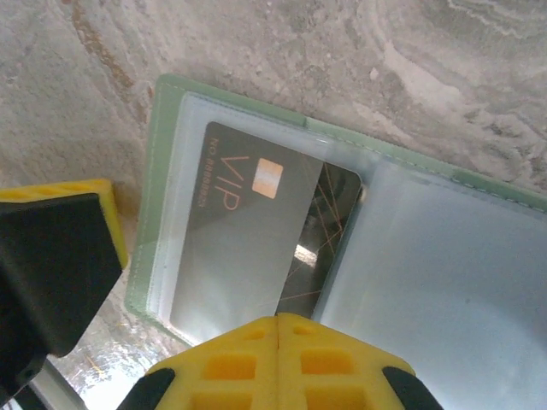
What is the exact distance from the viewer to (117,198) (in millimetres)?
155

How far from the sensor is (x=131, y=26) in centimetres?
13.3

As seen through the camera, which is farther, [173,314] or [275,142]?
[173,314]

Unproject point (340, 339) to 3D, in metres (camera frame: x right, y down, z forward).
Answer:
(0.015, 0.030, 0.075)

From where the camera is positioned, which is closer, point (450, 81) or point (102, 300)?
point (450, 81)

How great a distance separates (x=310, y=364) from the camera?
72mm

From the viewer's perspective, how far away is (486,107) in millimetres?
81

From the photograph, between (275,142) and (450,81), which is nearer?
(450,81)

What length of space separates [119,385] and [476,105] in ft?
0.680

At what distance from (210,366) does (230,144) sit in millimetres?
72

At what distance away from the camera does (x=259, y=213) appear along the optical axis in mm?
114

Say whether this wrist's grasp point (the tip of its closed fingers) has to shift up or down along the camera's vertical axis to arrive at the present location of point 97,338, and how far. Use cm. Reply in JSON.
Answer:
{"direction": "down", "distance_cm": 3.8}

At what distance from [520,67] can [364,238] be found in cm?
5.6

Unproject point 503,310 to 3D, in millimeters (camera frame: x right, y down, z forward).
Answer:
(60, 27, 86)

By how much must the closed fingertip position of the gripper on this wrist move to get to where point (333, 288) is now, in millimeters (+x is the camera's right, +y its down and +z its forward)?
(18, -9, 13)

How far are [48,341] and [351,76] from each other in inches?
5.15

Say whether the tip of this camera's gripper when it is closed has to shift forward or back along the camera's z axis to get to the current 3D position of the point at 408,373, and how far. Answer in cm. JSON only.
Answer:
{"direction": "back", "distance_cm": 3.2}

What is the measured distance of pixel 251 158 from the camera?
0.368 feet

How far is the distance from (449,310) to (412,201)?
0.106 feet

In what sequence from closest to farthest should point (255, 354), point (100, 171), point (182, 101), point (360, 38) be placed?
point (255, 354), point (360, 38), point (182, 101), point (100, 171)

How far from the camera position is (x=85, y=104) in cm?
15.5

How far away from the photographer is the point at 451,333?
0.092m

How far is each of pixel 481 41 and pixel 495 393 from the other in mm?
92

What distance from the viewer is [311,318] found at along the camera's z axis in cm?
11.2

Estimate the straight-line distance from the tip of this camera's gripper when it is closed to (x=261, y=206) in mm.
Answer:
41

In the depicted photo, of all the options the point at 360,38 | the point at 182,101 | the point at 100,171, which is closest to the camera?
the point at 360,38

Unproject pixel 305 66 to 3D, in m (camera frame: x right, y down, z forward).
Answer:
(0.009, -0.042, 0.101)
